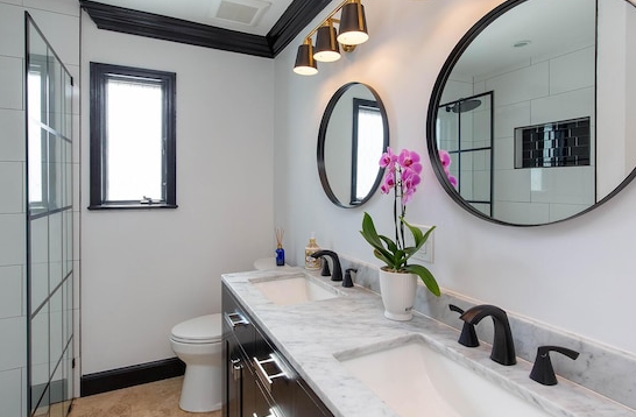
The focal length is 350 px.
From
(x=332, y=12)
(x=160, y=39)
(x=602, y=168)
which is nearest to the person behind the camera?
(x=602, y=168)

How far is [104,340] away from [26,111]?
157cm

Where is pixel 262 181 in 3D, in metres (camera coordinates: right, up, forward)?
(-0.44, 0.22, 2.70)

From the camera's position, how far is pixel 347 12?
1.37 meters

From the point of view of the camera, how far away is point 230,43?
98.0 inches

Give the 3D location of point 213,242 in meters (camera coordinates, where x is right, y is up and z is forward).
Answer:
(-0.77, -0.25, 2.55)

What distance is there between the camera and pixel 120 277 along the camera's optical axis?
2.28 metres

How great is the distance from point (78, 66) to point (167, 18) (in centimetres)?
65

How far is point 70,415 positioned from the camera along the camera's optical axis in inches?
79.9

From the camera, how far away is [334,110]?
6.11 ft

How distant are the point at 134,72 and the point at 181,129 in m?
0.46

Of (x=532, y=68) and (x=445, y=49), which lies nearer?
(x=532, y=68)

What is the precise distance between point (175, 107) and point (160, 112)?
0.39 ft

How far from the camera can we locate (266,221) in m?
2.72

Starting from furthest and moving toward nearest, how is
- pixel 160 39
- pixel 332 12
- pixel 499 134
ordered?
pixel 160 39
pixel 332 12
pixel 499 134

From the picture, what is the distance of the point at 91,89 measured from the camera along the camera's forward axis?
212 centimetres

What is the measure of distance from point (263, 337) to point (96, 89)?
1.96 meters

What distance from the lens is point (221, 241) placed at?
2.57 meters

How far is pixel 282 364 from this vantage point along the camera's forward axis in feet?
3.40

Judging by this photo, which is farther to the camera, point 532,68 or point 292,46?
point 292,46

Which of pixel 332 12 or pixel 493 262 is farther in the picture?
pixel 332 12

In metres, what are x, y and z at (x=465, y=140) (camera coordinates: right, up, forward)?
(0.48, 0.23, 1.16)

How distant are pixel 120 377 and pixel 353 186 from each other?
78.2 inches
